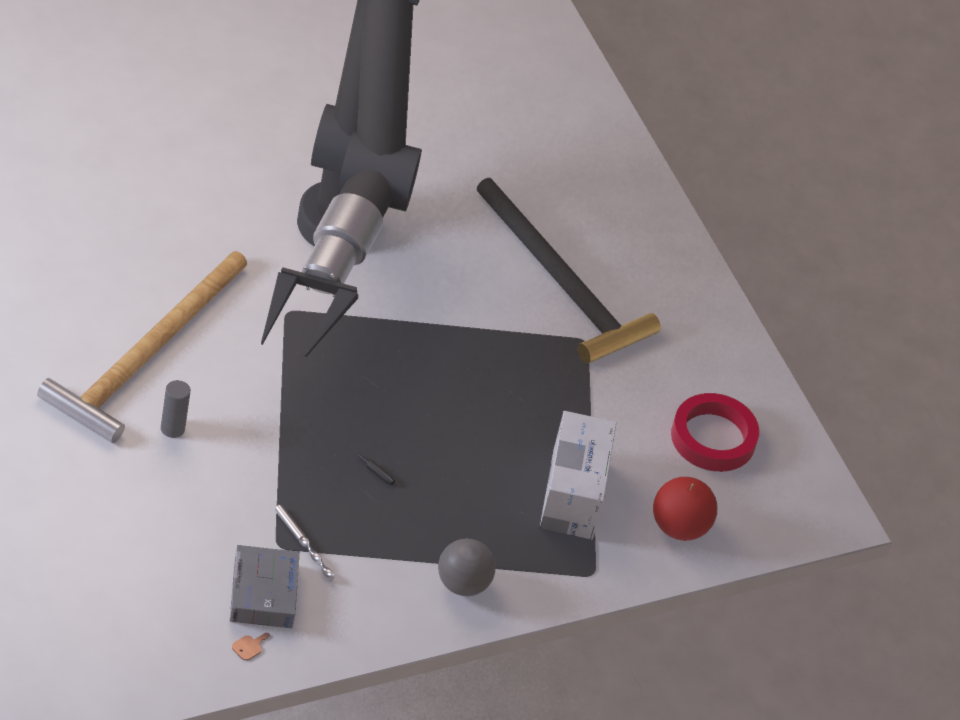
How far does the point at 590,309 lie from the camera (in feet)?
15.059

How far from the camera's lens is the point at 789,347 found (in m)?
5.852

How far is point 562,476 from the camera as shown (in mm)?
4335

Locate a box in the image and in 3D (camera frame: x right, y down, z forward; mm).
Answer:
(264, 586), at (-246, 259, 4223)

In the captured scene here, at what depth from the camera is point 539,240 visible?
4648mm

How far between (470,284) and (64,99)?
58.0 cm

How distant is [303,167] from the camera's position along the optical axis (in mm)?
4707

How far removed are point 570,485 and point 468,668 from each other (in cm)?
106.2

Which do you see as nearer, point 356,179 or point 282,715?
point 356,179

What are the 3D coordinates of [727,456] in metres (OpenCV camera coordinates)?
(0.299, 0.116, 4.463)

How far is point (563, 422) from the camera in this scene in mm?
4390

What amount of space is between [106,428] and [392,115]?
1.664 feet

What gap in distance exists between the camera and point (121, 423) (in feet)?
14.280

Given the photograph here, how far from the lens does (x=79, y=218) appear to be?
15.061ft

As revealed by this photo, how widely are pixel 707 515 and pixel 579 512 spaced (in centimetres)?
15.2

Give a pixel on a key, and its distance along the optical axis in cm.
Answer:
(248, 646), 419.4 cm

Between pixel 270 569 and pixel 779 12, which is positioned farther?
pixel 779 12

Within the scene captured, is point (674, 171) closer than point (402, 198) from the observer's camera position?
No

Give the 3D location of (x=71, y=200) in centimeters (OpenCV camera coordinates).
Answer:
(-50.9, -19.9, 460.9)
